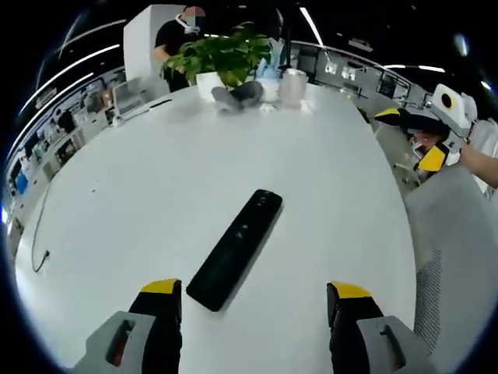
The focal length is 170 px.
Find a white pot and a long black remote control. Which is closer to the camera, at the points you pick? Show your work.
White pot: at (208, 81), depth ≈ 43.6 cm
Long black remote control: at (212, 286), depth ≈ 13.2 cm
Depths: 13.2 < 43.6
Closer to the camera: long black remote control
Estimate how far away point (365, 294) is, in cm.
7.6
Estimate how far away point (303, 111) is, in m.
0.465
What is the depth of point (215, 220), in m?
0.193
